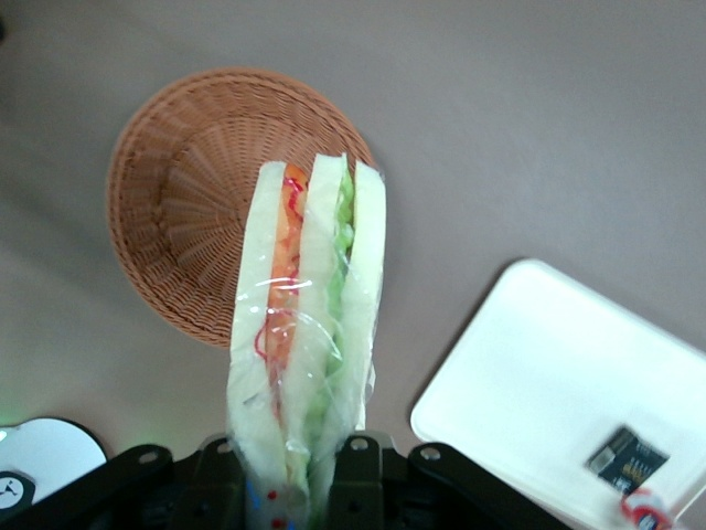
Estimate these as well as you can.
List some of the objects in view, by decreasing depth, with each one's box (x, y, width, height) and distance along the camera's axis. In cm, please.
- white tray: [411, 259, 295, 271], 52.1 cm
- brown wicker basket: [108, 68, 265, 279], 47.5 cm

